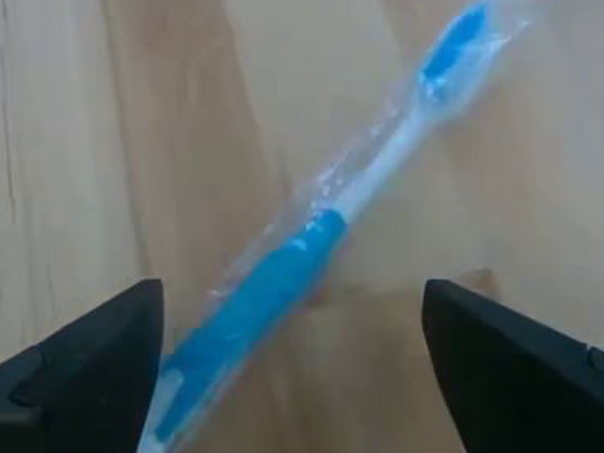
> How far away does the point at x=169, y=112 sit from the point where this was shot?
About 139 millimeters
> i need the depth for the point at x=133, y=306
About 86 millimeters
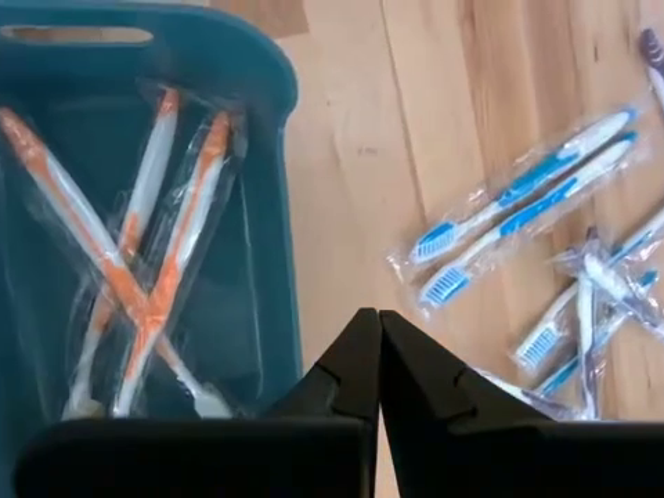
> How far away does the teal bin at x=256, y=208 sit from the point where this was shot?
About 232 millimeters
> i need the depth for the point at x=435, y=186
About 265 millimeters
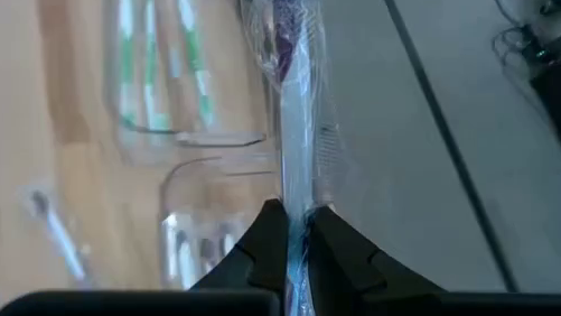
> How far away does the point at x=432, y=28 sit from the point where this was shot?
About 2212 millimeters
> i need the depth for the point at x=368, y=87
About 1826 millimeters
